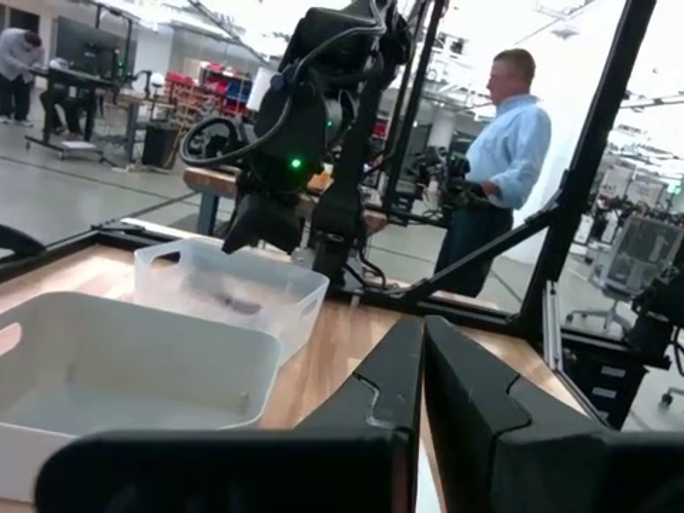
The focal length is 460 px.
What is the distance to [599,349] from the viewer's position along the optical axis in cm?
77.1

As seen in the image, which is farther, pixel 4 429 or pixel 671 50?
pixel 671 50

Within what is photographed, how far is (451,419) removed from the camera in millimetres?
75

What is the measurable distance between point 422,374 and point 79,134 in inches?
211.06

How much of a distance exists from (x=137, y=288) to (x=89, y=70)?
15.605 feet

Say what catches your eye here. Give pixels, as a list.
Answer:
- light shirt (500, 157)

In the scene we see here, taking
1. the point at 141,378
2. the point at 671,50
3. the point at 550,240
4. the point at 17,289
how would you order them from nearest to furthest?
the point at 141,378, the point at 17,289, the point at 550,240, the point at 671,50

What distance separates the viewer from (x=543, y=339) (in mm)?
731

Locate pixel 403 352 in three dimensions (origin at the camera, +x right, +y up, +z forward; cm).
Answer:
(1.1, -1.7, 8.1)

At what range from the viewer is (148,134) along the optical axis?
15.259ft

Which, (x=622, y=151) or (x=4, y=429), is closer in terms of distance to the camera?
(x=4, y=429)

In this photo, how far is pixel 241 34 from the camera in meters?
4.38

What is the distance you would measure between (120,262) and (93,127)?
15.208ft

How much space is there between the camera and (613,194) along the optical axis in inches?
157.70

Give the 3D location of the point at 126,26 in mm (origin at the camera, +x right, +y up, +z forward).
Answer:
(-1967, 2115, 4438)

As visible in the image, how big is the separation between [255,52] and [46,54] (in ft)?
6.02

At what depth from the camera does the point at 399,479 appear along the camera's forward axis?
34 mm

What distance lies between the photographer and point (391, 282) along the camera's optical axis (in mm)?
832
